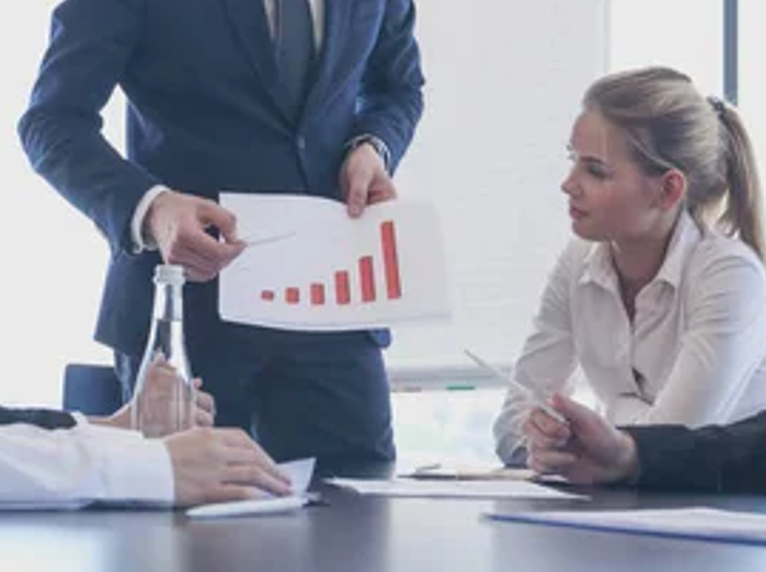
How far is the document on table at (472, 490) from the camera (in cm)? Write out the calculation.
Opposite edges: (338, 488), (570, 491)
True span ~ 21.3 cm
Span in pixels = sqrt((570 - 338)**2 + (491 - 488)**2) = 232 px
Focal length ~ 1930 px
Depth = focal length * true span / span in pixels = 1930 * 21.3 / 232 = 177.2 cm
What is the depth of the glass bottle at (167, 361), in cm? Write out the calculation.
Opposite edges: (171, 264), (161, 436)
True span ~ 15.9 cm
Span in pixels = sqrt((171 - 161)**2 + (436 - 264)**2) = 172 px
Depth = focal length * true span / span in pixels = 1930 * 15.9 / 172 = 178.4 cm
